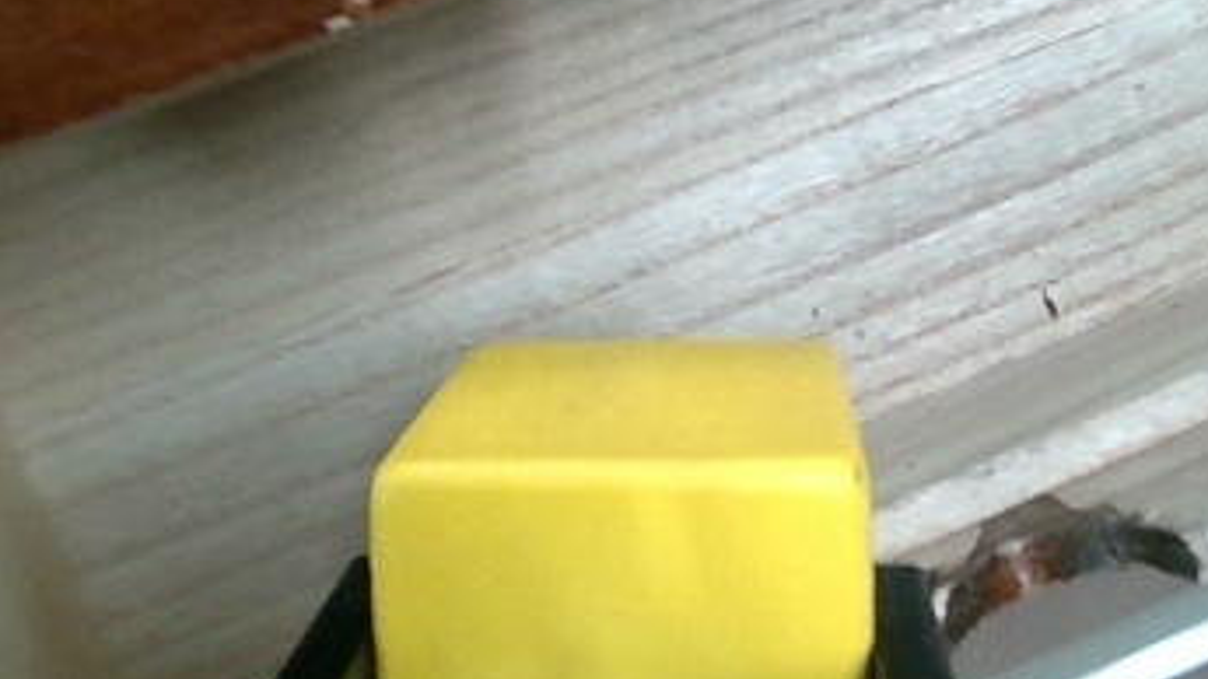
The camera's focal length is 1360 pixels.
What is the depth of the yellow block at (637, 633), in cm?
13.6
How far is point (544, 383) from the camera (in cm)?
16.5
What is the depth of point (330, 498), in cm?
24.4
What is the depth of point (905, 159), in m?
0.257
